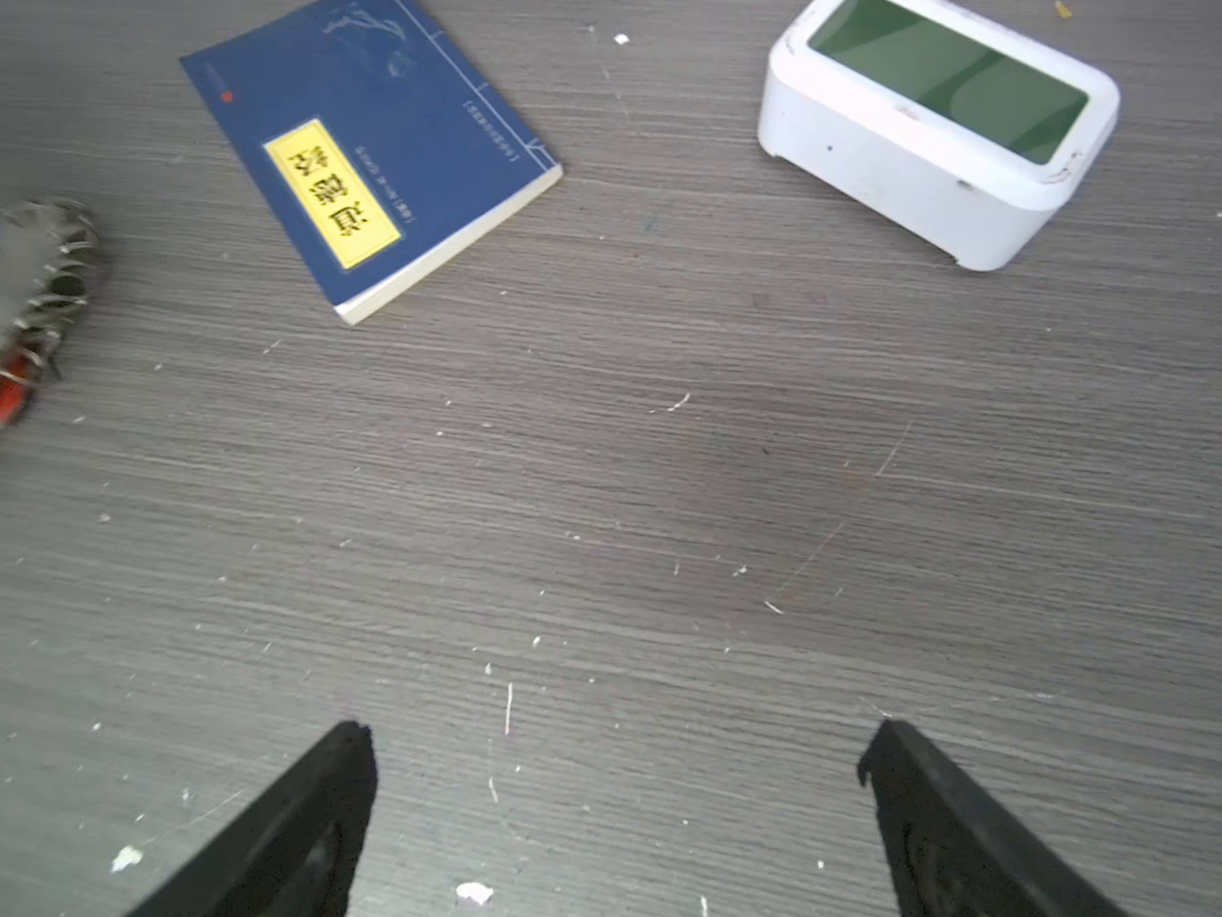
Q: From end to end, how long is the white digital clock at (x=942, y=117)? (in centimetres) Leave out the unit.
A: 13.3
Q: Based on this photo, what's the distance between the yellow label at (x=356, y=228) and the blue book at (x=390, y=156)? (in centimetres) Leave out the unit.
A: 4.4
